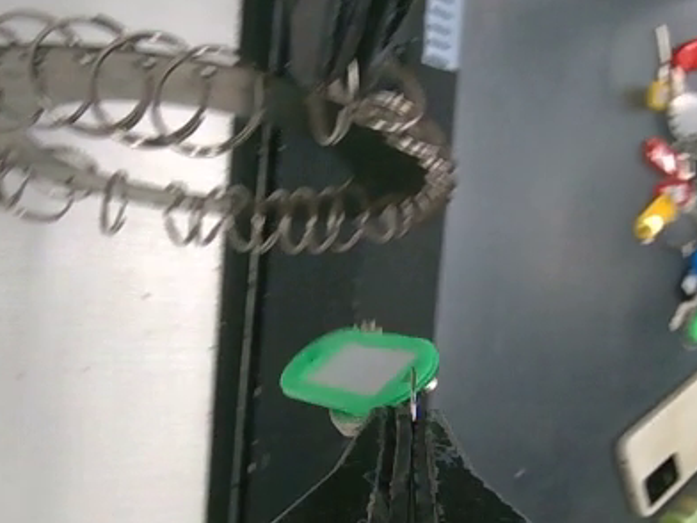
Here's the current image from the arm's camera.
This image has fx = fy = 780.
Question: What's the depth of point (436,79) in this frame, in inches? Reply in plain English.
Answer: Roughly 21.0 in.

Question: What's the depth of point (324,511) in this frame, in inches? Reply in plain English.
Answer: I'd say 3.6 in.

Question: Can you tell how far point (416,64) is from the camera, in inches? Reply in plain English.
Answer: I'd say 20.7 in.

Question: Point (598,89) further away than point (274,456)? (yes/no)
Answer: Yes

